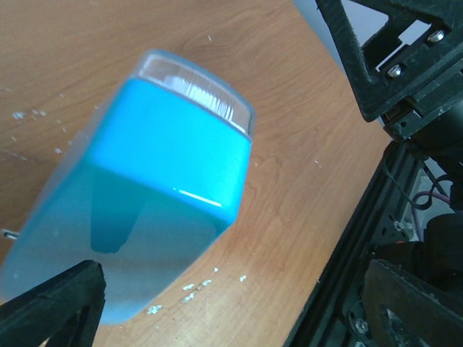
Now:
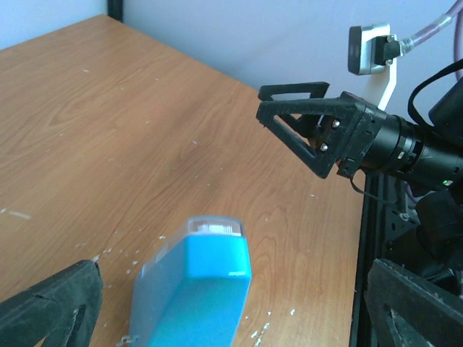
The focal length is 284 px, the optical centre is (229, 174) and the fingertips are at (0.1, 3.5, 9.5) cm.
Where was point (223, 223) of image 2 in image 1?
[218, 94]
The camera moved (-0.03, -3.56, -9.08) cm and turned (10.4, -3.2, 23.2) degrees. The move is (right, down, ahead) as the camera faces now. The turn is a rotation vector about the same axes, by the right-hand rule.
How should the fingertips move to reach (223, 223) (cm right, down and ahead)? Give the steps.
Match in image 1: (218, 94)
Lens distortion: small
Corrected for the turn = (218, 94) rotated by (-10.4, 3.2, -23.2) degrees = (214, 154)
Disparity in y = 154 - 223 = -69 px
Pixels from centre = 154 - 174 = -20 px
Depth = (focal length * move down - pixels from centre * move ahead) / disparity = (284 * (-3.56) - (-20) * (-9.08)) / (-69) = (-1011.04 - 181.6) / (-69) = -1192.64 / (-69) = 17.3 cm
Right of the camera = (x - centre x) * depth / focal length = (223 - 229) * 17.3 / 284 = -0.4 cm
Down from the camera = (y - centre y) * depth / focal length = (223 - 174) * 17.3 / 284 = 3.0 cm
Offset = (right, down, depth) - fingertips = (-0.4, 3.0, 17.3) - (0.1, 3.5, 9.5) = (-0.5, -0.5, 7.8) cm
Between the fingers? no
